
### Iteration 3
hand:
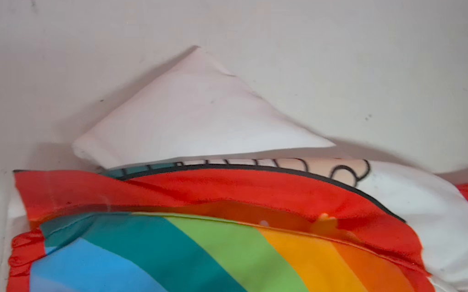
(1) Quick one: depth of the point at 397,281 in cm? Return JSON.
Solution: {"result_cm": 25.5}
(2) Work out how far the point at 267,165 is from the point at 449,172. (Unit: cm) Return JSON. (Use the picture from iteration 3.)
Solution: {"result_cm": 21.9}
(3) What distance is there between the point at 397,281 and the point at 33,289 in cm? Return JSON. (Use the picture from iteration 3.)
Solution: {"result_cm": 25.5}

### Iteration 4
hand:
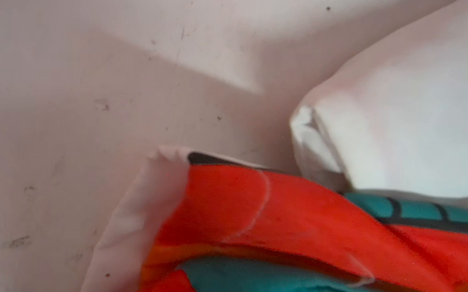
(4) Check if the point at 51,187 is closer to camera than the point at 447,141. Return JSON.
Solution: {"result": true}
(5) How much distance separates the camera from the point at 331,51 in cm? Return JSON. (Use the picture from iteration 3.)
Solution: {"result_cm": 34.8}
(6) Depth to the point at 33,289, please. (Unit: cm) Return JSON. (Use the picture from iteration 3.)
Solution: {"result_cm": 16.9}

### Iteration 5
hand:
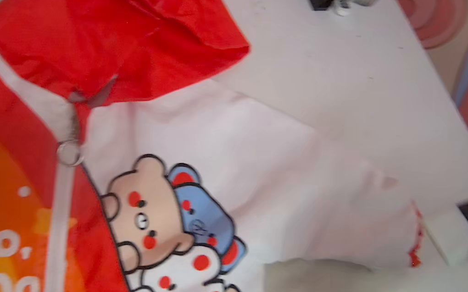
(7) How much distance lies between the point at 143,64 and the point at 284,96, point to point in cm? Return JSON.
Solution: {"result_cm": 18.6}
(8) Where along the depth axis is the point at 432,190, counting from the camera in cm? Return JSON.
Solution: {"result_cm": 48.7}
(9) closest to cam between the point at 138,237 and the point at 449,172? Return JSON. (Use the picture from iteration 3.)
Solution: {"result": "point at 138,237"}
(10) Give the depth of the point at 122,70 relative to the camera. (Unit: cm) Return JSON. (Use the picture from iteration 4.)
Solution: {"result_cm": 9.1}

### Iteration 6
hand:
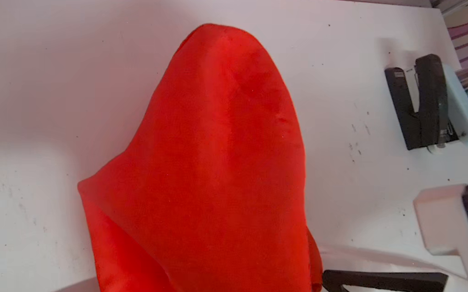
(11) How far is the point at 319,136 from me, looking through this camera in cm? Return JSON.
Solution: {"result_cm": 36.6}
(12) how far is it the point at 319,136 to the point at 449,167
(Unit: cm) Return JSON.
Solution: {"result_cm": 23.5}
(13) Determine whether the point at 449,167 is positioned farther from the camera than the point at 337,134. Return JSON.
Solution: {"result": true}
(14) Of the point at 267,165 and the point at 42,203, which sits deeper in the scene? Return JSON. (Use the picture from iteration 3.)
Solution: {"result": "point at 267,165"}
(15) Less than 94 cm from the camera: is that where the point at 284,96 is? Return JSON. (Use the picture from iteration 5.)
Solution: {"result": true}
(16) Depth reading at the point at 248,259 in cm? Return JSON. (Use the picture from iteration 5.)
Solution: {"result_cm": 29.5}
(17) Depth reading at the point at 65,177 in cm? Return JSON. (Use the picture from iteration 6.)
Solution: {"result_cm": 19.7}
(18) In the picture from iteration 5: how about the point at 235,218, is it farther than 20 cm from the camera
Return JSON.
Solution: {"result": true}
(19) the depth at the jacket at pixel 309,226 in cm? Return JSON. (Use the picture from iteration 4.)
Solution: {"result_cm": 8.9}
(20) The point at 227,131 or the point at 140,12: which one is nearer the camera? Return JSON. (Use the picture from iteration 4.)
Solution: {"result": "point at 140,12"}
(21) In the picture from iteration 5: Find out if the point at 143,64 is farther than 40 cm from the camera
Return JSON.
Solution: {"result": false}
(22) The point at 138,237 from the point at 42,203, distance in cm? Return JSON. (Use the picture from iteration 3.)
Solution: {"result_cm": 7.1}
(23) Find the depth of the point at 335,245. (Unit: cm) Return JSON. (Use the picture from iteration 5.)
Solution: {"result_cm": 36.8}
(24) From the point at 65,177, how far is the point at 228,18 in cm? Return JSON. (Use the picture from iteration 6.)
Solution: {"result_cm": 22.6}
